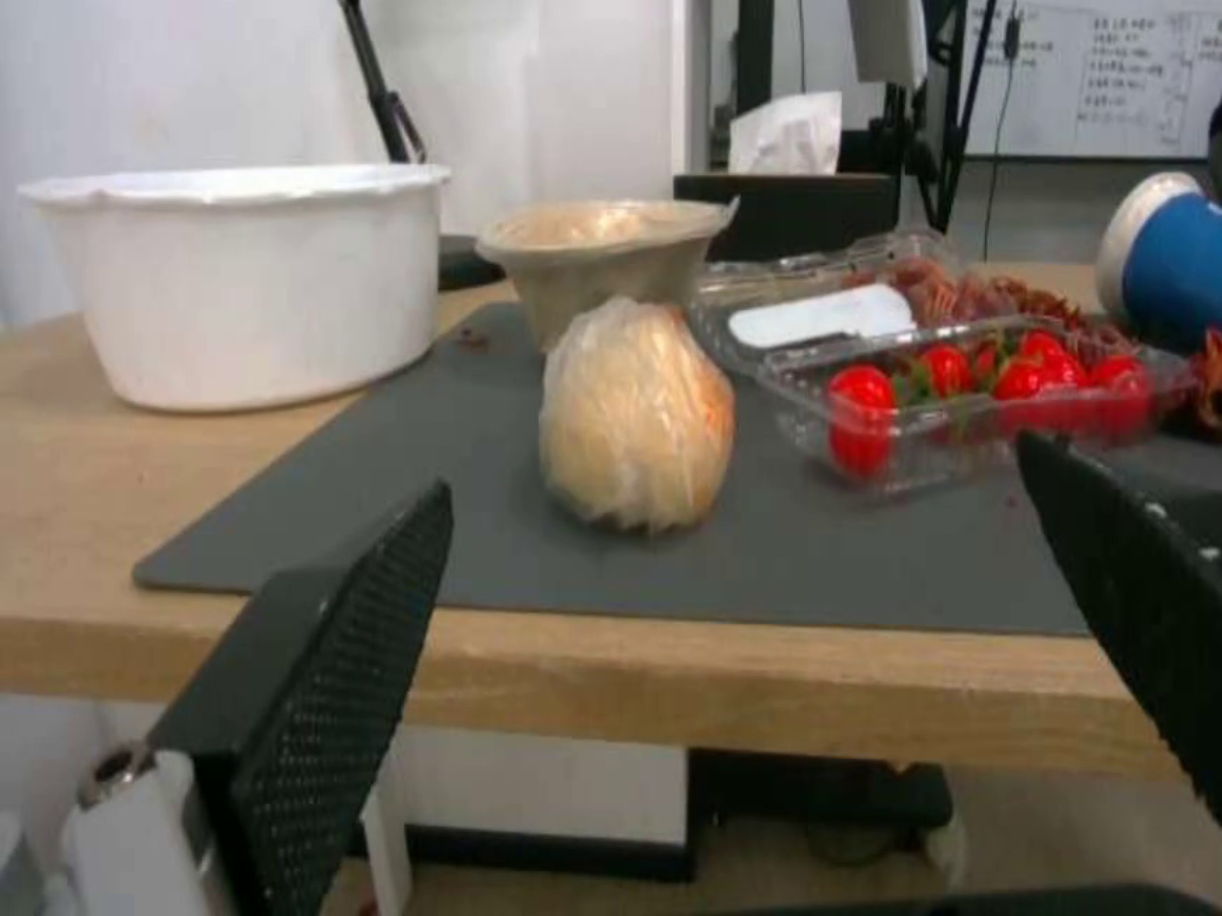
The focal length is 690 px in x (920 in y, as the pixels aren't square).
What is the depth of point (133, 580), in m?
0.240
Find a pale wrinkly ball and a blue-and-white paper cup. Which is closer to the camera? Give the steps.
Pale wrinkly ball: at (639, 406), depth: about 24.4 cm
Blue-and-white paper cup: at (1180, 268), depth: about 46.3 cm
Depths: 24.4 < 46.3
Closer to the camera: pale wrinkly ball
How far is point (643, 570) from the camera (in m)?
0.240
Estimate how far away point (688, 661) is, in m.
0.201
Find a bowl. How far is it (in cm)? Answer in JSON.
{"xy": [236, 289], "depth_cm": 34.8}
